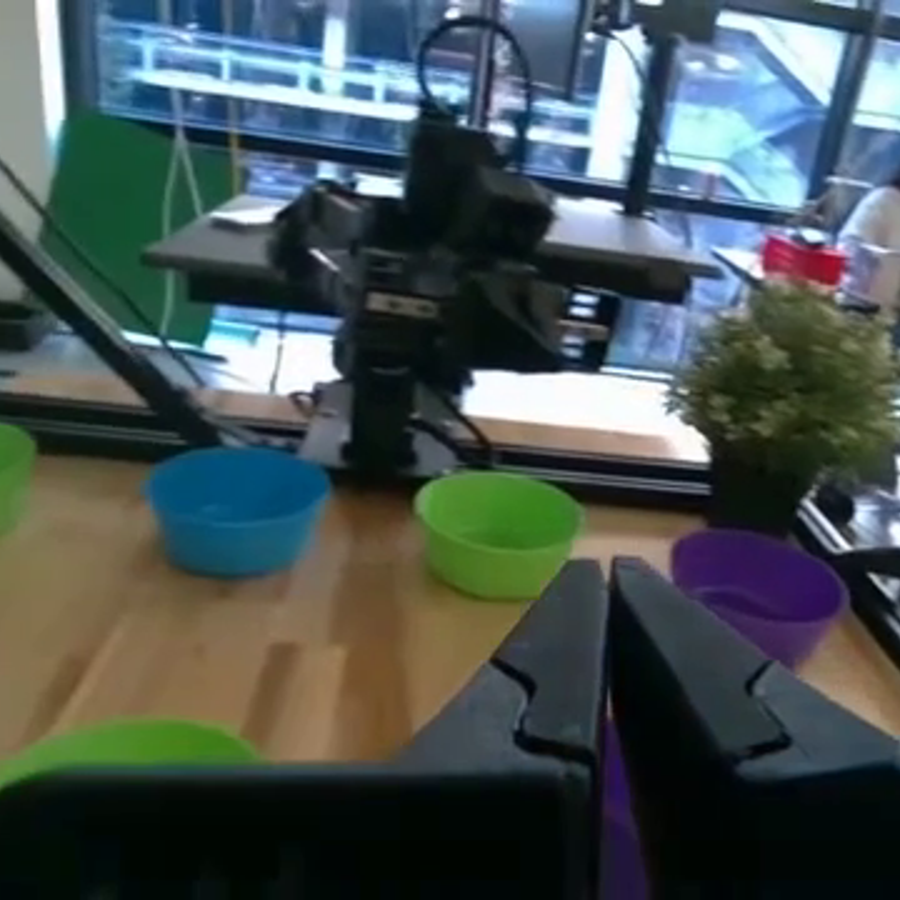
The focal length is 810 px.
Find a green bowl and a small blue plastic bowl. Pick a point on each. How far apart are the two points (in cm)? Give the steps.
Green bowl: at (501, 521), depth: about 61.8 cm
Small blue plastic bowl: at (233, 498), depth: about 59.6 cm
Difference across the image: about 19.8 cm
Depth difference = 61.8 - 59.6 = 2.2 cm
Distance = sqrt(difference across the image^2 + depth difference^2) = sqrt(19.8^2 + 2.2^2) = 19.9 cm
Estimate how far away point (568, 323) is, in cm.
52.8
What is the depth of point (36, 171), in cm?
300.2
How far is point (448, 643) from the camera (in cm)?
49.8
